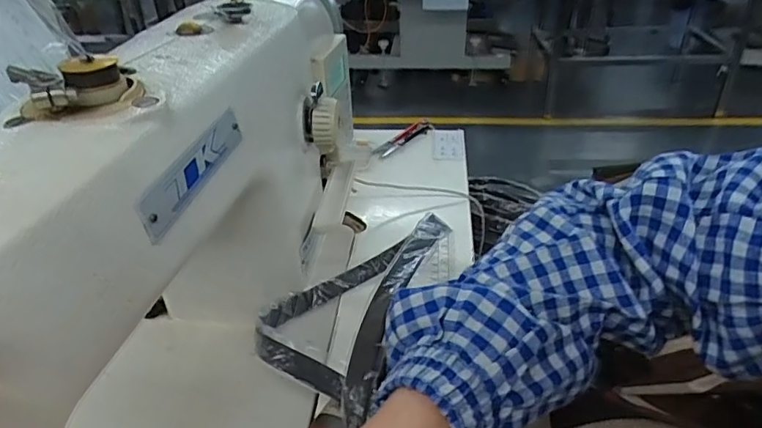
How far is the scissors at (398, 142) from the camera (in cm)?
68.7
